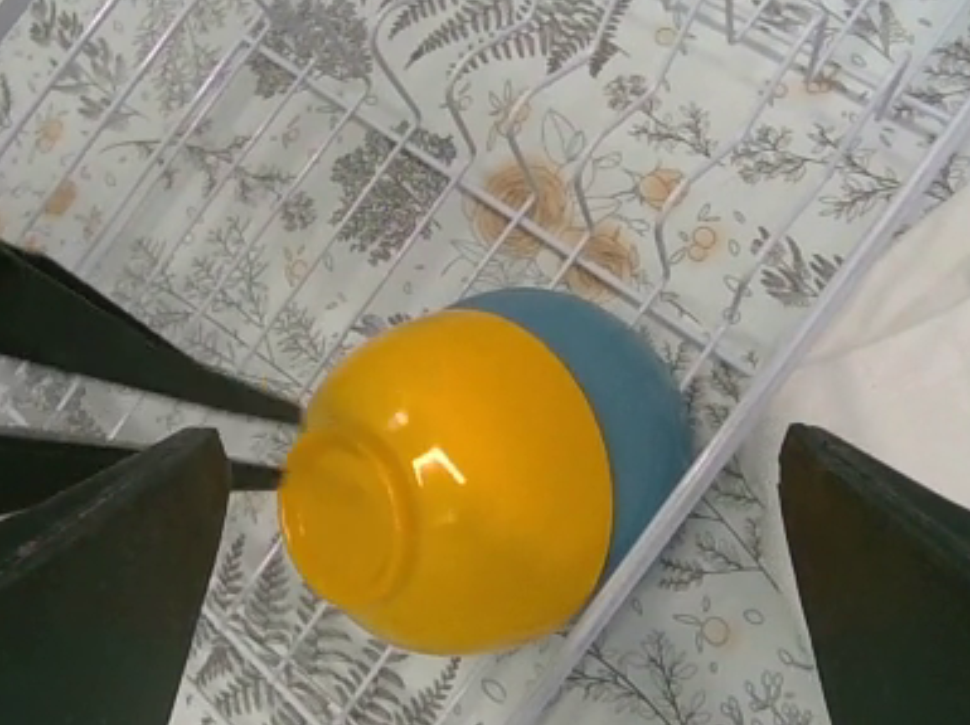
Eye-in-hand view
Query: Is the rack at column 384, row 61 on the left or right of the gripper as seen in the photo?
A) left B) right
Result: A
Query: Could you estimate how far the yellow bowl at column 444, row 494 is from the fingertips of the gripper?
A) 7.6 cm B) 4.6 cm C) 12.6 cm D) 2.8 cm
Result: C
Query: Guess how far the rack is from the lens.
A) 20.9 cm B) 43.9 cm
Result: B
